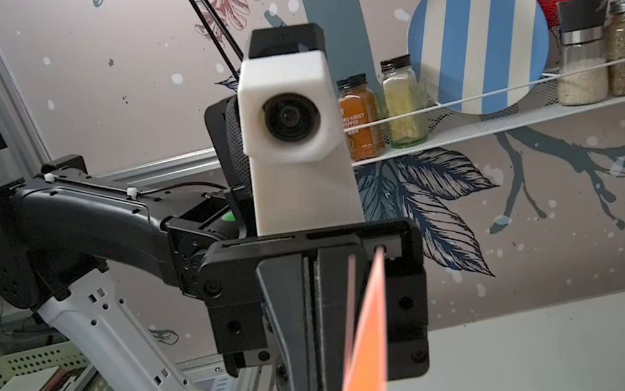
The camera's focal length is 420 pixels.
viewer distance to the surface at (412,140) (cm): 59.0
the surface at (412,140) to the surface at (579,211) straight line (cm): 36.6
the surface at (4,188) observed depth (cm): 39.1
the surface at (575,97) → the surface at (216,325) length (cm): 58.8
the surface at (216,325)/the surface at (575,97) farther from lens: surface at (575,97)
camera depth of the surface at (134,150) (cm): 71.9
